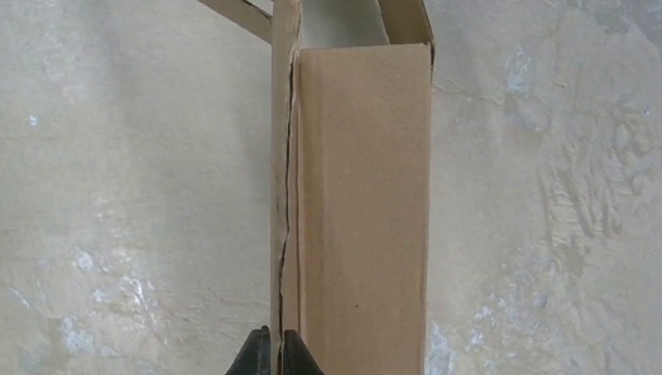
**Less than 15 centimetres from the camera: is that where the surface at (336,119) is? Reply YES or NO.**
NO

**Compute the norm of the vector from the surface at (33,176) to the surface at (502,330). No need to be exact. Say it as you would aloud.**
twenty-seven centimetres

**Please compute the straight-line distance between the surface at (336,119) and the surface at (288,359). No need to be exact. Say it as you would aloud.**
twelve centimetres

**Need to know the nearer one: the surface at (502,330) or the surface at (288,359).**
the surface at (288,359)

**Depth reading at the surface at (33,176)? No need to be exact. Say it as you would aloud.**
twenty-nine centimetres

